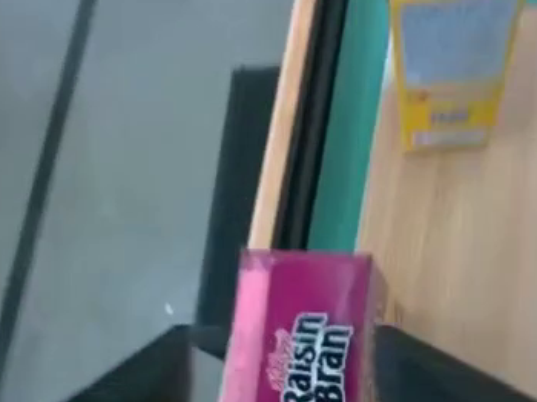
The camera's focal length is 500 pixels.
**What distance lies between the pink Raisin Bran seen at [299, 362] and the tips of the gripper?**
0.040m

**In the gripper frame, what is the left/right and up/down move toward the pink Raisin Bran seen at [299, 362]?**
0.008m to the right; 0.023m down

